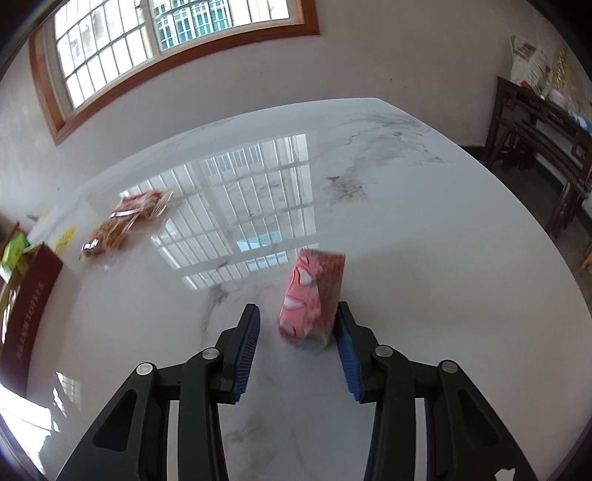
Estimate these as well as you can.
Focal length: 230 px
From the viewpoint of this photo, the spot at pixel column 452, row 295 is 122 mm away.
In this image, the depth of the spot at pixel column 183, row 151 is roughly 356 mm.
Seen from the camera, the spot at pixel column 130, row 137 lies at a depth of 819 mm.
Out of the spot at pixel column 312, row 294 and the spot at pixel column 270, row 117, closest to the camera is the spot at pixel column 312, row 294.
